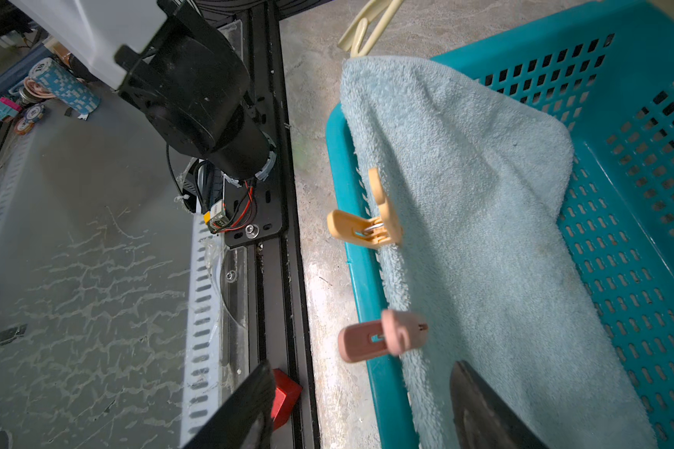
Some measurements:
The approach depth from the fingertips to the red block at <285, 394> is about 67 mm.
The distance separating the pale-blue terry towel at <480, 223> from the fingertips is 143 mm.
Aiming the tool tip at the red block at <285, 394> without moving forward requires 58 mm left and 114 mm down.
